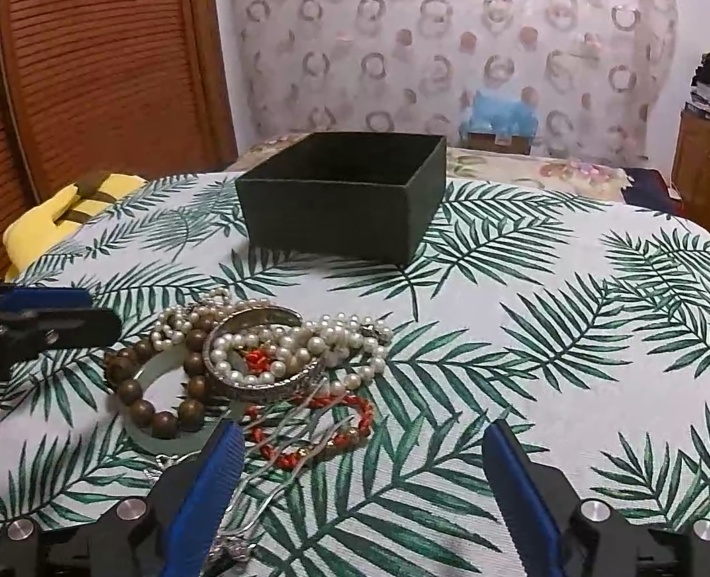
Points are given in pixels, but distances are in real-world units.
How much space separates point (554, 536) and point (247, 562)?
0.113 meters

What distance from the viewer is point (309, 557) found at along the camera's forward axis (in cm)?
12.6

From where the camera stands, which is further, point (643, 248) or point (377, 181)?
point (377, 181)

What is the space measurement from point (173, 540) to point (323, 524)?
0.292 feet

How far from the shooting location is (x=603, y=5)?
1.358 m

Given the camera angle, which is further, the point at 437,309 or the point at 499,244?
the point at 499,244

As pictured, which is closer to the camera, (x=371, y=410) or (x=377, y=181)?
(x=371, y=410)

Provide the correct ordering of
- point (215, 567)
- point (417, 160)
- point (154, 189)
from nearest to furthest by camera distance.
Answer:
point (215, 567) → point (417, 160) → point (154, 189)

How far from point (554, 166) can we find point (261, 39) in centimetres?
171.3

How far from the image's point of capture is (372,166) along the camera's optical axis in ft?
1.199

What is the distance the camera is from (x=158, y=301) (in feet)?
0.886

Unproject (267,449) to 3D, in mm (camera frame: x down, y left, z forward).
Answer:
(68, 38, 164)

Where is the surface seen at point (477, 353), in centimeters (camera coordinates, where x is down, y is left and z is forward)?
(3.3, -6.2, 20.3)

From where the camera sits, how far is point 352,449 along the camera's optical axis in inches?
6.47

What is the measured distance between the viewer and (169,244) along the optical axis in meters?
0.341

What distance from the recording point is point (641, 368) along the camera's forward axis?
7.04 inches

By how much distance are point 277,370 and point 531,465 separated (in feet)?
0.421

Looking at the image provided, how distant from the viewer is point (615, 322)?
20.9 centimetres

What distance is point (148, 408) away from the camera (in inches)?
6.79

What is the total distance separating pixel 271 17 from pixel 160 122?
1.247 m

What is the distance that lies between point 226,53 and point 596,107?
200.5 cm

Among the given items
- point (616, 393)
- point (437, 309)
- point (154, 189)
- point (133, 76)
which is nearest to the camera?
point (616, 393)

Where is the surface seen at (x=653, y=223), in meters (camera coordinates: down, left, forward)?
(-0.066, -0.271, 0.303)
